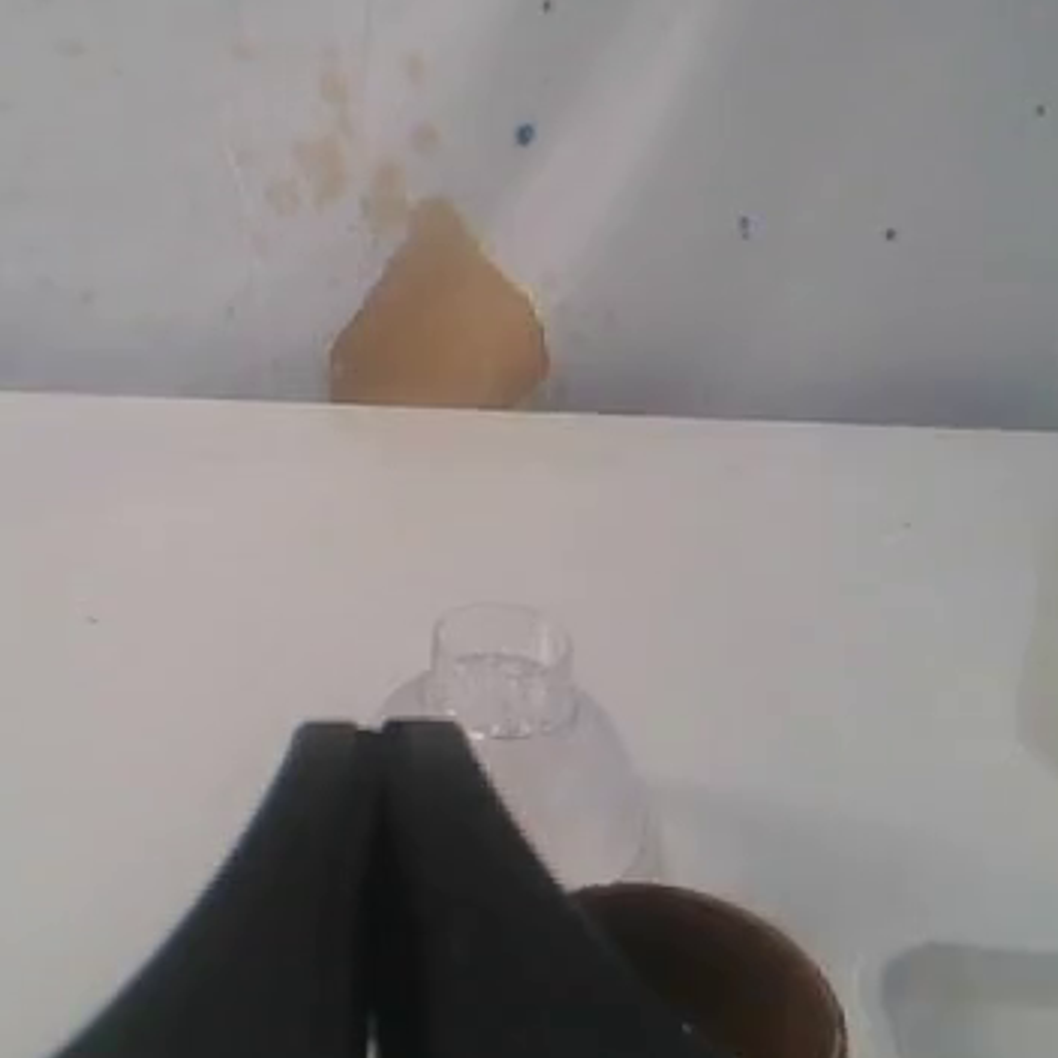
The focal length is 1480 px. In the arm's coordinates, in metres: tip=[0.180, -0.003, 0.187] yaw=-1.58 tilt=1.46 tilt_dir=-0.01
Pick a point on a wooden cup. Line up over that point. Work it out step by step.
Wooden cup: at (734, 999)
Where the gripper would land: below the image
Offset right in the image ≈ 0.081 m
Offset up in the image ≈ 0.125 m
Image right, in the arm's axes = (cos(yaw), sin(yaw)) = (cos(-1.58), sin(-1.58)) = (-0.009, -1.000)
Image up, in the arm's axes = (-sin(yaw), cos(yaw)) = (1.000, -0.009)
Move = offset right × image right + offset up × image up = 0.081 × (-0.009, -1.000) + 0.125 × (1.000, -0.009) = (0.124, -0.082) m
Goal = tip + move = (0.180, -0.003) + (0.124, -0.082) = (0.304, -0.085) m
Distance to move = √(0.124² + (-0.082)²) = 0.149 m
Lined up to begin with (within 0.02 m)? 0.149 ≥ 0.02, so no
